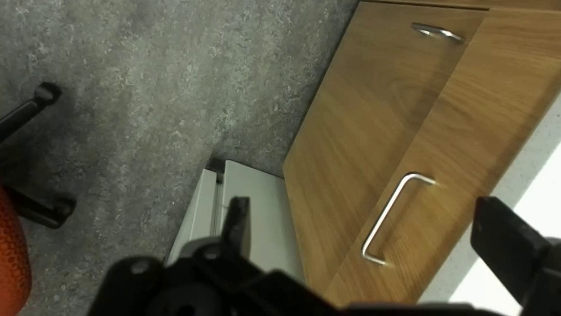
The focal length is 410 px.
Query: From where this photo was taken, how far away is the silver bar handle at (386, 210)?
Options: 9.9 in | 16.5 in
Result: 16.5 in
Query: What's the camera depth reading for the spot at pixel (12, 8)?
Options: 74.1 in | 137.5 in | 255.2 in | 39.9 in
Result: 39.9 in
Query: i need the depth for the spot at pixel (544, 84)
Options: 12.4 in | 23.5 in | 6.5 in | 44.5 in
Result: 12.4 in
Query: How far from the camera would you say the spot at pixel (104, 33) is?
Options: 41.3 in | 13.6 in | 28.5 in | 19.7 in
Result: 41.3 in
